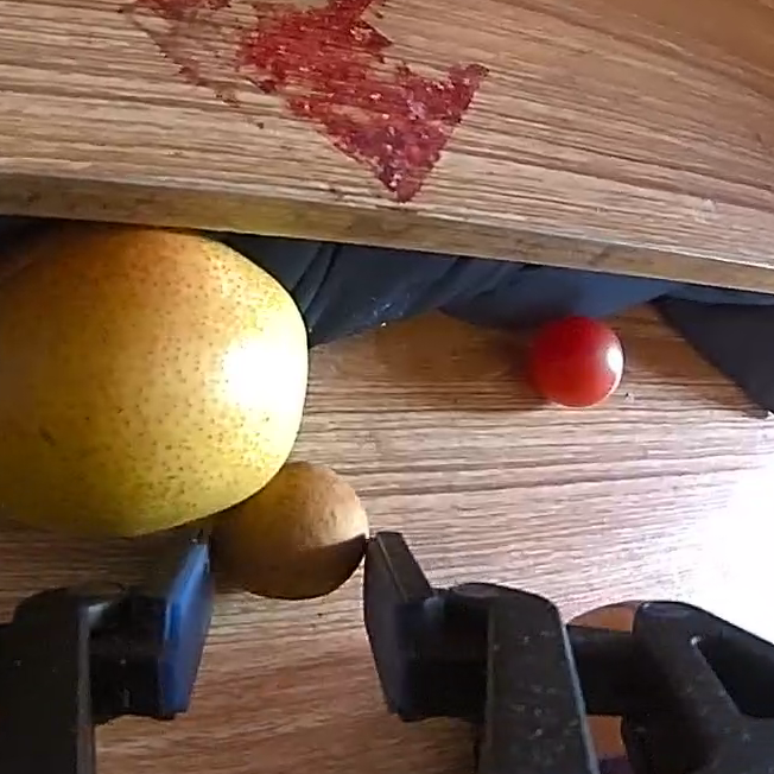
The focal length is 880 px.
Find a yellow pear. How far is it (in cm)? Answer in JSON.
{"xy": [100, 379], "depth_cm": 13.1}
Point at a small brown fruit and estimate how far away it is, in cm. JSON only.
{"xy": [289, 532], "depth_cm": 14.6}
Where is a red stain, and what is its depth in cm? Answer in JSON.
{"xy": [328, 70], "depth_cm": 14.3}
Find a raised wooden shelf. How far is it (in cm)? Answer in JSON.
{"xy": [695, 90], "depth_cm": 18.9}
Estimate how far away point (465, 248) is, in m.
0.153
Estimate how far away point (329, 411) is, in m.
0.196
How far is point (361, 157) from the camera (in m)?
0.138
